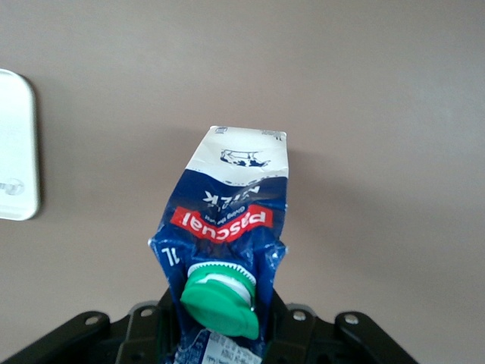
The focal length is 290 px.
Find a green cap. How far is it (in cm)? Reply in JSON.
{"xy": [220, 299], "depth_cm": 10.9}
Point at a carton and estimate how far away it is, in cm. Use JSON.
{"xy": [231, 205], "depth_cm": 14.3}
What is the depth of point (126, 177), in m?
0.43
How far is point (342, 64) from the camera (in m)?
0.38
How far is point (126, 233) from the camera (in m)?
0.46
